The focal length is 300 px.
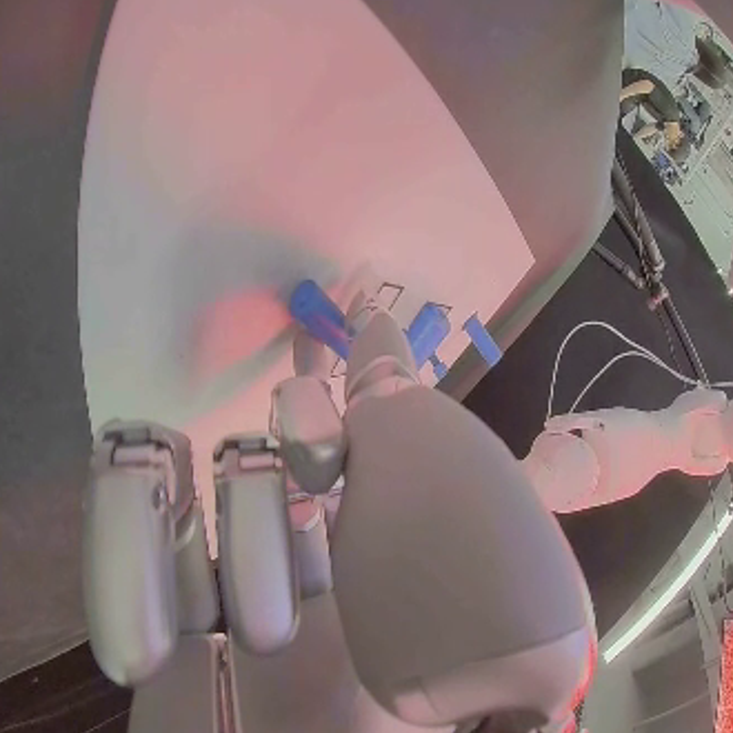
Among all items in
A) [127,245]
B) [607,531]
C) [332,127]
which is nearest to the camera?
[127,245]

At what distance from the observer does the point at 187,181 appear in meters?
0.07

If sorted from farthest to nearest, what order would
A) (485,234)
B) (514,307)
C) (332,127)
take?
(514,307)
(485,234)
(332,127)

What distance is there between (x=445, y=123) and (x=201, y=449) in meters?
0.17

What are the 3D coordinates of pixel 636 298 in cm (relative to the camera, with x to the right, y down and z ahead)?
(66.6, -15.6, 56.0)

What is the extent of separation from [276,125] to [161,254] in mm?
43

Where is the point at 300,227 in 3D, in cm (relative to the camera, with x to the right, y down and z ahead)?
(-2.4, -4.0, 10.4)

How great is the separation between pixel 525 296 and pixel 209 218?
47.1 centimetres

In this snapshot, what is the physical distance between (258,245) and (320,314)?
0.04 metres

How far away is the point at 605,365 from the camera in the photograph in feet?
2.05

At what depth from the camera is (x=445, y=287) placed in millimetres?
213

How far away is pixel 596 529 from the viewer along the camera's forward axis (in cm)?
81.1

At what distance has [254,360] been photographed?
13.2 centimetres

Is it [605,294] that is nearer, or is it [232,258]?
[232,258]

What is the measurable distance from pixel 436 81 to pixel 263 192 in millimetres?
72

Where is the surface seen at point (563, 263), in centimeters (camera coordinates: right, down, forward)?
(35.5, -16.0, 46.9)

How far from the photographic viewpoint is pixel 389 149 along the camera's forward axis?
105 millimetres

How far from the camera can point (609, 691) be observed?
1162 mm

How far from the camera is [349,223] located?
0.387ft

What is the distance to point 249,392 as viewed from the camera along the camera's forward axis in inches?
5.69

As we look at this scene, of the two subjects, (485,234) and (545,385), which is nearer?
(485,234)

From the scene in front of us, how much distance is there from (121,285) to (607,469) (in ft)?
1.59
